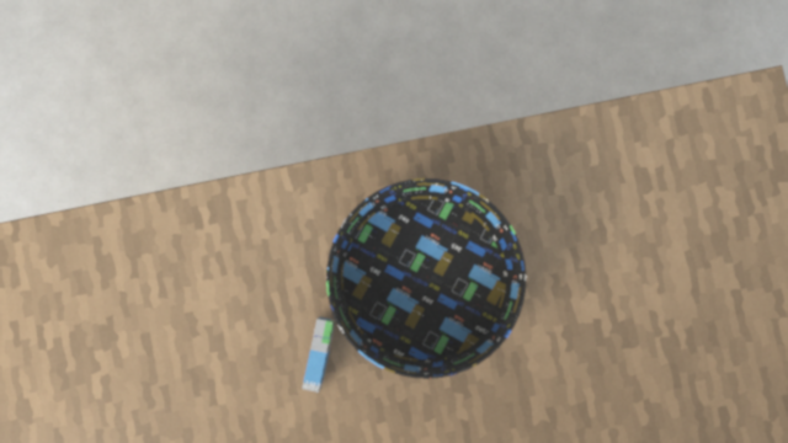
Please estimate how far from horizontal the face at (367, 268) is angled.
Roughly 0°.

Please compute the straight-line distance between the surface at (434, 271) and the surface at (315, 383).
Roughly 19.8 centimetres.

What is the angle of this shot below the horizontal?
Roughly 86°.

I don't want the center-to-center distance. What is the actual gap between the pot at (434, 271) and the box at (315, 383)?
Roughly 1.4 centimetres.

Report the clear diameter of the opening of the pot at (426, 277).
Roughly 21.8 centimetres.

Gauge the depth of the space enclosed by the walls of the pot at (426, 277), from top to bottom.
Roughly 10.7 centimetres.

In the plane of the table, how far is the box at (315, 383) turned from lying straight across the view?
Roughly 78°.

